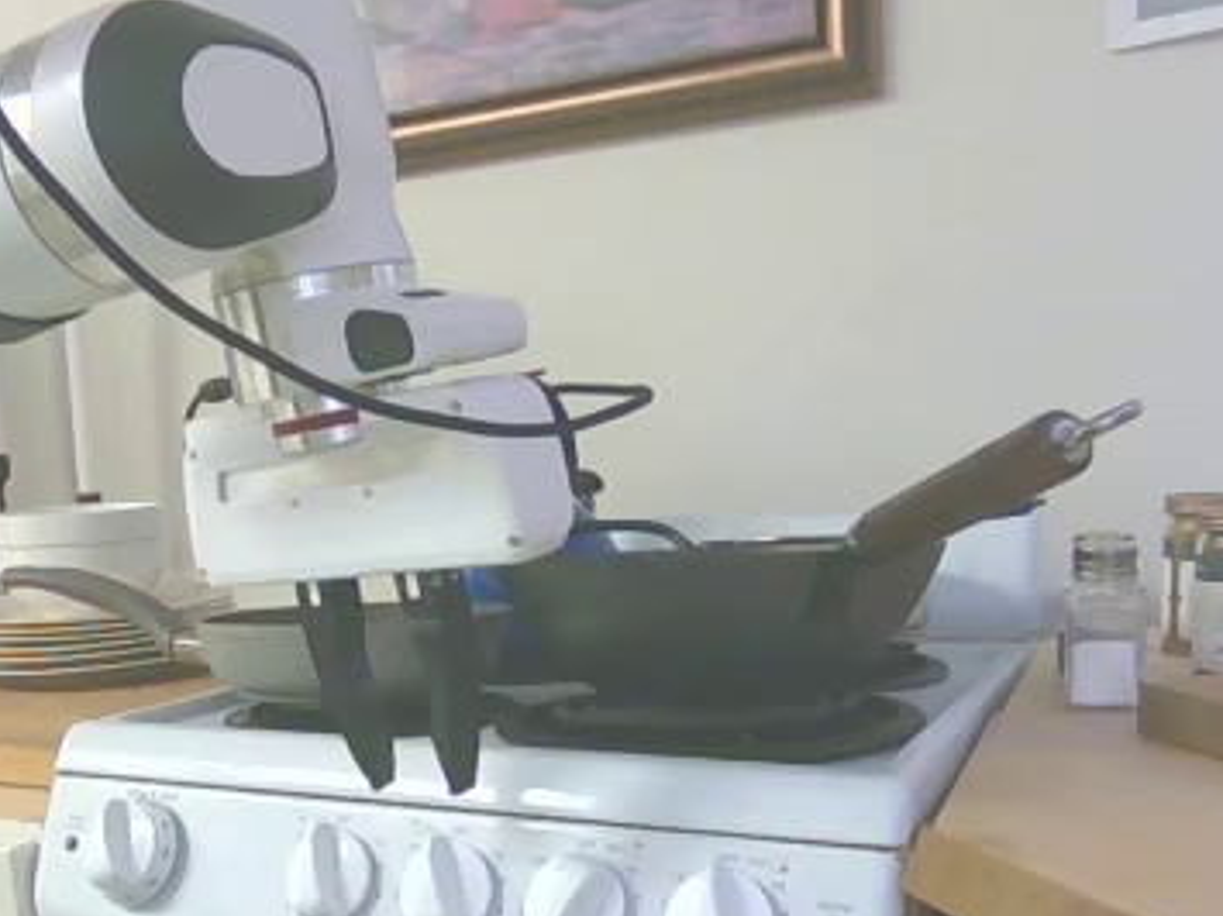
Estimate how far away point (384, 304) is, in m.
0.528
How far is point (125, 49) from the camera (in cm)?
44.3
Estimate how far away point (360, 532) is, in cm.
57.0
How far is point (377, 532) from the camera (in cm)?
56.4
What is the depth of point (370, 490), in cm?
56.1
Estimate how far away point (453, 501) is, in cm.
53.4
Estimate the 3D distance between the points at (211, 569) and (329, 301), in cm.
15.8
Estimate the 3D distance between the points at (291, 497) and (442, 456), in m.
0.088
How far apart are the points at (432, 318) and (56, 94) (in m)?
0.147
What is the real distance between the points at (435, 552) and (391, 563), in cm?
2.6
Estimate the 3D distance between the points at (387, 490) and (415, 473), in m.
0.017
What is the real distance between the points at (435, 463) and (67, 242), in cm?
15.7
